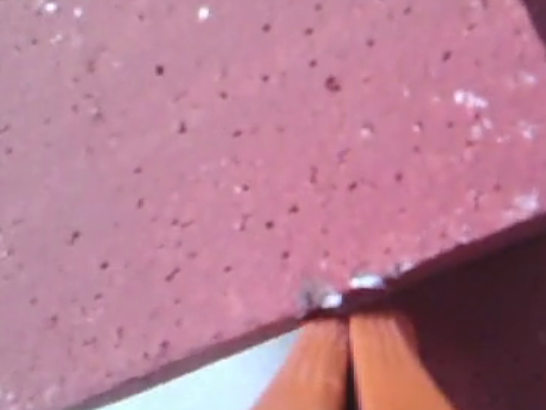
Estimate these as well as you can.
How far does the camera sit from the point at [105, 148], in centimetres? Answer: 12.9 centimetres
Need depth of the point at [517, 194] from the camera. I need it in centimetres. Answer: 10.3 centimetres
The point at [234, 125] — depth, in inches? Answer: 4.7 inches
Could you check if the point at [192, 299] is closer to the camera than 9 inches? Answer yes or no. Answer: yes
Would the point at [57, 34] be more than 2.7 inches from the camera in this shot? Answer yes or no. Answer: yes
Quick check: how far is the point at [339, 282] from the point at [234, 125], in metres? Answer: 0.030 metres
